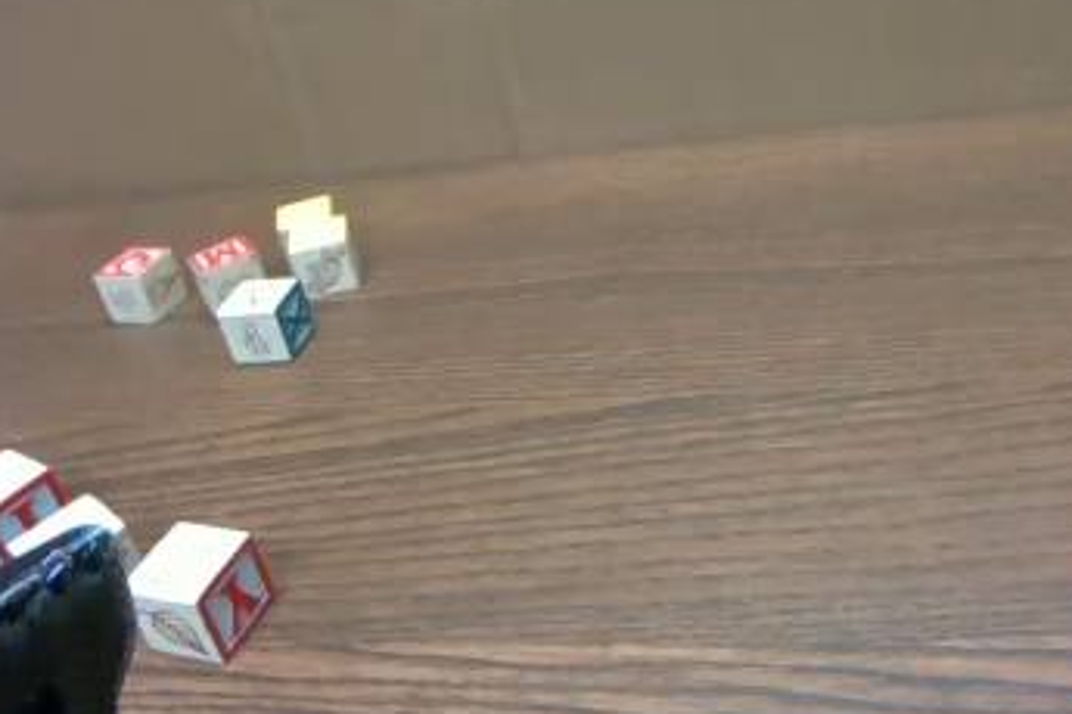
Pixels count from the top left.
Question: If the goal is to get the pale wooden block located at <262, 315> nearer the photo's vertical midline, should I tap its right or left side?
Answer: Left

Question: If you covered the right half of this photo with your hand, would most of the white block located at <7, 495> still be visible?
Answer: Yes

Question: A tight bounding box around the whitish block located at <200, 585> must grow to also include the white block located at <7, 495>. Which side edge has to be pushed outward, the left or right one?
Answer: Left

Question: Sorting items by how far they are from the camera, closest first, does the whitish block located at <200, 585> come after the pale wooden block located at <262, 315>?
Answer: No

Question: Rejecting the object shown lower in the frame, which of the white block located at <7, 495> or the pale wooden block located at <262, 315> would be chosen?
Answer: The pale wooden block

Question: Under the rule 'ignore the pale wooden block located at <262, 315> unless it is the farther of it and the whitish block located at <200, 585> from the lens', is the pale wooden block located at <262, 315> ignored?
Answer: No

